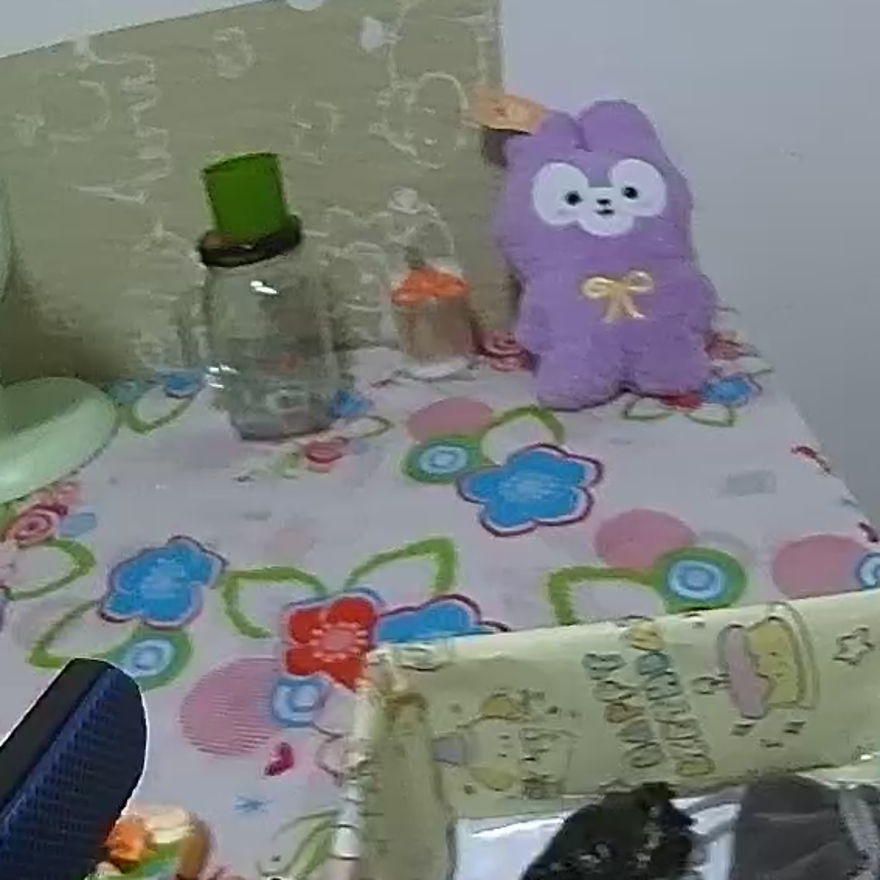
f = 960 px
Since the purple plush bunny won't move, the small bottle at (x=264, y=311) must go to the right in the image to meet it.
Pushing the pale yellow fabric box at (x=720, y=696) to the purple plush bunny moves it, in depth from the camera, farther
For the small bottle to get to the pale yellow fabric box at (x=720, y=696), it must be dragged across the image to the right.
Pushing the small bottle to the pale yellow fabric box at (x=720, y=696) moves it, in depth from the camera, closer
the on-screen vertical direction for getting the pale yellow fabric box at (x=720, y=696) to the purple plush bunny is up
